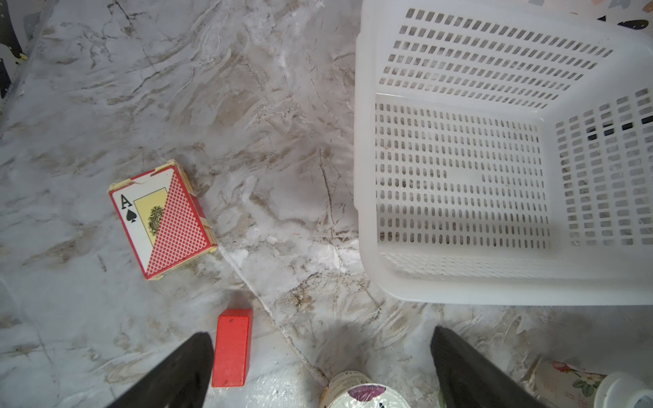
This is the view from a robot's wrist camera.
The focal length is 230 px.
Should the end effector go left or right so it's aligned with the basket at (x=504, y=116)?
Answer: Right
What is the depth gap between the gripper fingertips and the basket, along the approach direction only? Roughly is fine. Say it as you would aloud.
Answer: Two hundred seventy-six millimetres
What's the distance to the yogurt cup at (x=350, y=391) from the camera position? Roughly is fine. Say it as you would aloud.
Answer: One hundred ninety-one millimetres
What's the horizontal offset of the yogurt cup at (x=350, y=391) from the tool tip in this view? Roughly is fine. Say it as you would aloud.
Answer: Twenty-two millimetres to the right
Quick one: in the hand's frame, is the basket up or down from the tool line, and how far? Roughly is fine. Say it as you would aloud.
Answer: Fifty-four millimetres up
